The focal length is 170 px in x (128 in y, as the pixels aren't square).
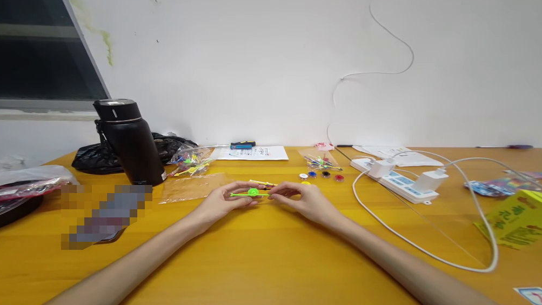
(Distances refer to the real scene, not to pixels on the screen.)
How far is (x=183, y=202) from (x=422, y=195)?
0.56 metres

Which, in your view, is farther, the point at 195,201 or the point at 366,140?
the point at 366,140

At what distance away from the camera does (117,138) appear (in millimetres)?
332

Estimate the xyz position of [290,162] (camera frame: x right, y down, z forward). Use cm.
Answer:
(6.8, 4.6, 60.4)

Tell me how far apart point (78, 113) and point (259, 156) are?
74.2 cm

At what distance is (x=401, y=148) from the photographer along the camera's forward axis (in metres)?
0.76

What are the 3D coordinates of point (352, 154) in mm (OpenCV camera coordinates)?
(322, 7, 709)

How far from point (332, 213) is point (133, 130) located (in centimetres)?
44.4

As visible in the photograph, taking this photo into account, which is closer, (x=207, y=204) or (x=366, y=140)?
(x=207, y=204)

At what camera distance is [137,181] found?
400 millimetres

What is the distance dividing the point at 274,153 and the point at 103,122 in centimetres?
48.7

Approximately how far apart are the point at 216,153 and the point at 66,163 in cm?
42.4

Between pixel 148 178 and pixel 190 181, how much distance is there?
9.9cm

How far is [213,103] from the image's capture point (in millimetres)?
612

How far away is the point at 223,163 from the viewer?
565mm

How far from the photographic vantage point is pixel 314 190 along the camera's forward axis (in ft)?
1.11

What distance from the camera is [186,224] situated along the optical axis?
271 millimetres

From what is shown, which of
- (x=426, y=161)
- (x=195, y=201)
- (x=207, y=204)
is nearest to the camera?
(x=207, y=204)

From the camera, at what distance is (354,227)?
0.962 feet

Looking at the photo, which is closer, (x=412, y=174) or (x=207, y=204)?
(x=207, y=204)

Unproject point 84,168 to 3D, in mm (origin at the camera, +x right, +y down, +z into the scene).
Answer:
(-528, 59, 449)

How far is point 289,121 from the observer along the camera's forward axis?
26.71 inches

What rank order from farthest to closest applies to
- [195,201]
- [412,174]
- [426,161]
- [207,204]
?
[426,161] > [412,174] > [195,201] > [207,204]
